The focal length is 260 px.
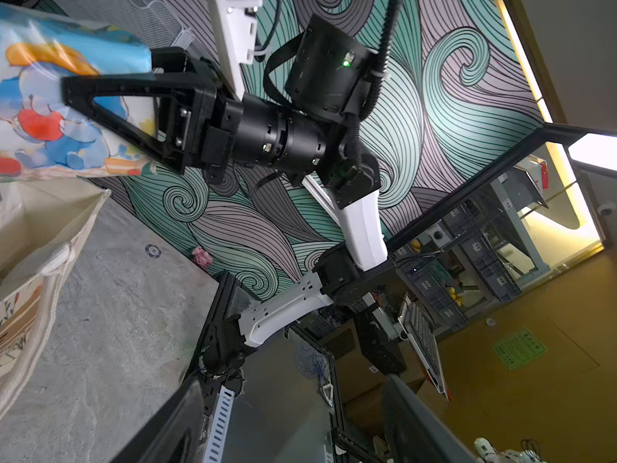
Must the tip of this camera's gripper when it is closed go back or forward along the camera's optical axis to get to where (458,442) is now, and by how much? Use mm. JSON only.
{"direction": "back", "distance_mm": 28}

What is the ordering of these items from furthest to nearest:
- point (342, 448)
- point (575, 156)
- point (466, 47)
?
point (342, 448), point (466, 47), point (575, 156)

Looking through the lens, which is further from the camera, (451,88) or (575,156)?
(451,88)

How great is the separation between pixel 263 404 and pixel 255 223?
46.2cm

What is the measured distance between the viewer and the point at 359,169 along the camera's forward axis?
0.931 ft

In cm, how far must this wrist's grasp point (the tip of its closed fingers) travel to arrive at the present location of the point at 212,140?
16.8

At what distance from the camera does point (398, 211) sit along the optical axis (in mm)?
801

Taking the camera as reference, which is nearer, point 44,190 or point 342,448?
point 44,190

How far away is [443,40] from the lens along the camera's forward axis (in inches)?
24.70

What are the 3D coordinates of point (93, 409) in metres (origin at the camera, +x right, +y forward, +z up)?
(-0.341, 0.382, -0.264)

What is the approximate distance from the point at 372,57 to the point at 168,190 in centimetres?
68.1

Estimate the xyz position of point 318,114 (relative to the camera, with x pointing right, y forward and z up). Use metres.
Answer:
(0.008, 0.245, 0.102)

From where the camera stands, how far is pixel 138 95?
0.549 ft

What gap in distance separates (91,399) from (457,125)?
3.117 feet

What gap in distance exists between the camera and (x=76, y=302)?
1.477 feet

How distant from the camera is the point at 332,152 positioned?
28.3 cm

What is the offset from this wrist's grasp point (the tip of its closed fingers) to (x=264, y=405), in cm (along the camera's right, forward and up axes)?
(-10.8, 55.1, -36.2)

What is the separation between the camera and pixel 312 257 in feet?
2.801

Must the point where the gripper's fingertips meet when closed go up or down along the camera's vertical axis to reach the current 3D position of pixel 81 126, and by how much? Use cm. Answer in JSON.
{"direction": "up", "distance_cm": 11.8}

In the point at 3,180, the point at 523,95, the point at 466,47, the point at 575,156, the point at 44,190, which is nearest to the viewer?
the point at 3,180

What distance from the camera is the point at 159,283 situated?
2.025 feet

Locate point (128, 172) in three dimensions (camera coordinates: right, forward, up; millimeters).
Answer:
(-146, 200, 44)

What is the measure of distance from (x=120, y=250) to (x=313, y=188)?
501mm

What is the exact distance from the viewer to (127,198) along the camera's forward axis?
2.368 feet

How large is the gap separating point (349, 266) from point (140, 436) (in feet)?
1.400

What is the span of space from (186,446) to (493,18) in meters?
0.869
